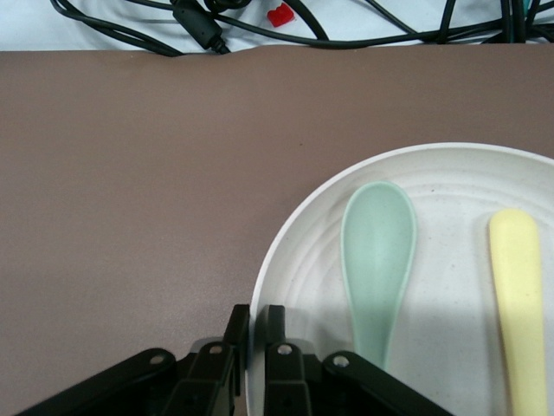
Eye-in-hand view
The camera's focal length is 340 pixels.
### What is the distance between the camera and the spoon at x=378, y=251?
The depth is 6.9 inches.

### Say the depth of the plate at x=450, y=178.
Somewhere near 7.1 inches.

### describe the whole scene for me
a round white plate sits on a plain brown surface, holding a mint green spoon and a pale yellow utensil that's partly out of frame. black cables and a small red object lie on a white area along the top. the black gripper fingers reach in from the bottom, by the plate's edge.

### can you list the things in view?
there's a white plate, a mint green spoon, a pale yellow utensil, some black cables, a small red object and a black gripper on a brown surface.

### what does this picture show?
it shows a black gripper at the edge of a white plate with a mint green spoon and a pale yellow utensil on it, with black cables in the background.

